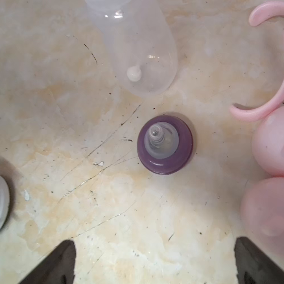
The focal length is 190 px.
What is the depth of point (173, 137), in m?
0.210
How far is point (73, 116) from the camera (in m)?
0.280
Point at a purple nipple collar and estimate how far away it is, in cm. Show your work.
Location: (164, 145)
Edge pixels: (165, 115), (165, 174)
Span in the image = 174 - 115 = 59 px
Physical span ~ 6.5 cm
Depth = focal length * physical span / span in the image = 190 * 6.5 / 59 = 20.9 cm
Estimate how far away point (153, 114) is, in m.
0.250
